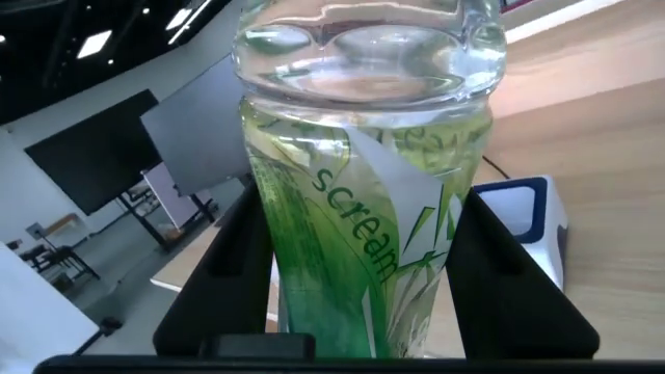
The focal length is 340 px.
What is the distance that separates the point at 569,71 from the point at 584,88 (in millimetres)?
39

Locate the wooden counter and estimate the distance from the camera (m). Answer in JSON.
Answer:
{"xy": [609, 124], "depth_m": 0.482}

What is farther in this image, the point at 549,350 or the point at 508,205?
the point at 508,205

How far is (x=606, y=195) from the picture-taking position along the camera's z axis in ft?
1.266

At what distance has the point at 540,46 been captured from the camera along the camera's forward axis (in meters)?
0.559

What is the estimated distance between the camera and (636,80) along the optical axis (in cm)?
52.0

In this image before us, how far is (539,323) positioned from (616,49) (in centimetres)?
62.9

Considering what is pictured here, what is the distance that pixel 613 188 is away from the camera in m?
0.389

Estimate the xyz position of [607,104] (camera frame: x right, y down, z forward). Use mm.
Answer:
(423, -126, 524)

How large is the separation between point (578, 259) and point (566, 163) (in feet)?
0.588

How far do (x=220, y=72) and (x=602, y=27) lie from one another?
0.773 meters

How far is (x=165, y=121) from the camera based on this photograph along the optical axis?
3.443 ft

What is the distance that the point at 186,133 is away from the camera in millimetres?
1017

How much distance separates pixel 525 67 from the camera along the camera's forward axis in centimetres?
59.0

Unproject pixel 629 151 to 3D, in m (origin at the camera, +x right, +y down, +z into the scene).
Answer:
(0.369, -0.044, 0.423)

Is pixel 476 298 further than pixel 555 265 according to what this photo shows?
No

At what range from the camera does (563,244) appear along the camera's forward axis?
344 mm

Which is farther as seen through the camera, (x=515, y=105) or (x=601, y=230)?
(x=515, y=105)

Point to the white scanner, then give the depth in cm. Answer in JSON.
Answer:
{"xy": [528, 224], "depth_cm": 32.5}

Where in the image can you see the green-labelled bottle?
(363, 124)
